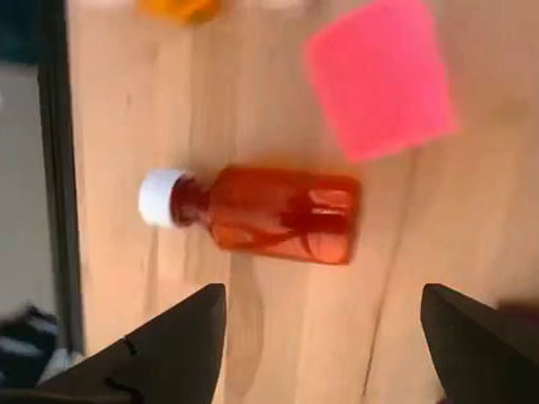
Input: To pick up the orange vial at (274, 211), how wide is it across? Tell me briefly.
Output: Probably around 1.6 inches.
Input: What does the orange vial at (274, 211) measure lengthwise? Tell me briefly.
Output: 4.2 inches or so.
